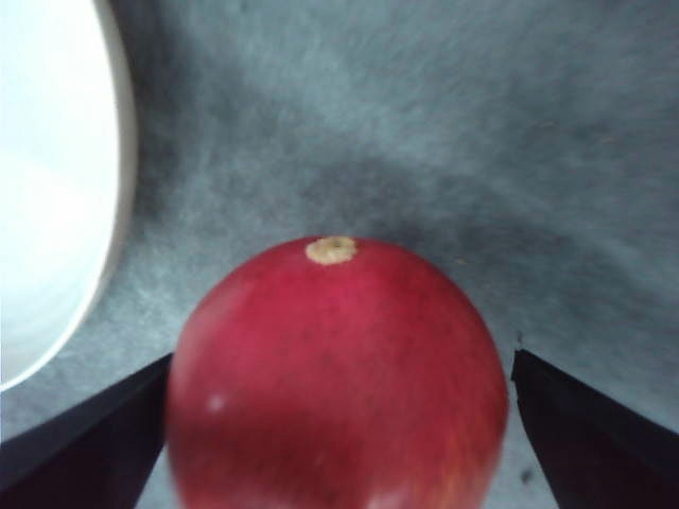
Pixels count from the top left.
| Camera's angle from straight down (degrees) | 20 deg |
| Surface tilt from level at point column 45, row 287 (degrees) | 9 deg |
